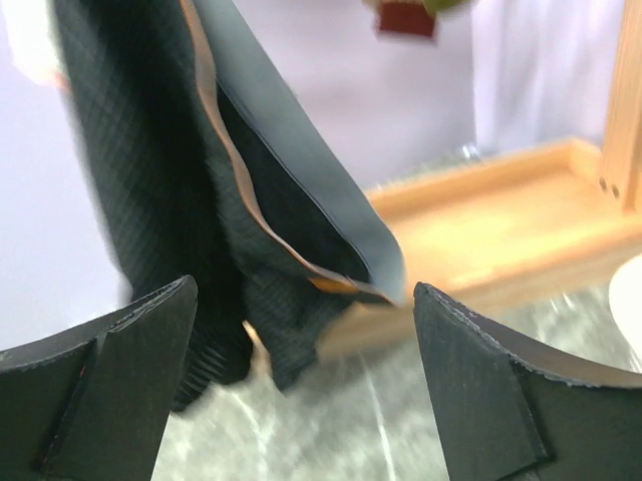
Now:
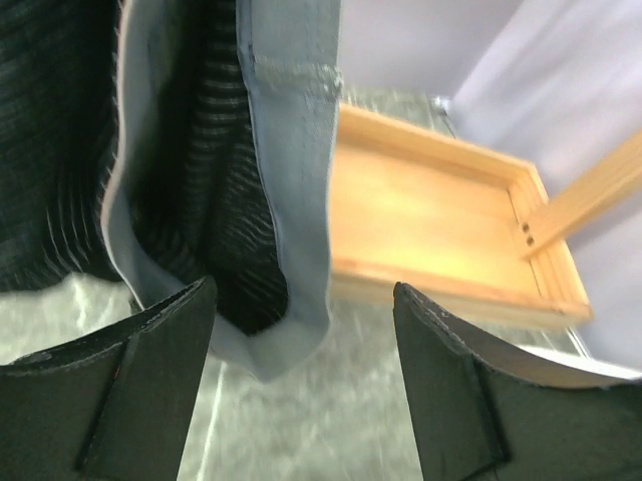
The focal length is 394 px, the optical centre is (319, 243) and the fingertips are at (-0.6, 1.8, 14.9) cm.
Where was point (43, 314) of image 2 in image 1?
[228, 435]
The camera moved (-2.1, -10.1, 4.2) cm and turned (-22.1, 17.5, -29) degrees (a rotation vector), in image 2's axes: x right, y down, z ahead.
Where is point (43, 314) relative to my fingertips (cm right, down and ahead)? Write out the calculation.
In image 1: (228, 435)
Lens distortion: small
With the camera's turn undone = (228, 435) rotated by (22.1, -17.5, 29) degrees = (52, 188)
Disparity in y = 188 − 314 = -126 px
Pixels from centre = 188 − 243 = -55 px
Depth = (focal length × move down − pixels from centre × move ahead) / disparity = (394 × (-10.1) − (-55) × 4.2) / (-126) = (-3979.4 − (-231)) / (-126) = -3748.4 / (-126) = 29.7 cm
Right of the camera ≈ -21.1 cm
Down from the camera ≈ 5.5 cm
Offset = (right, down, depth) − fingertips = (-21.1, 5.5, 29.7) − (-0.6, 1.8, 14.9) = (-20.5, 3.7, 14.8) cm
Between the fingers? no
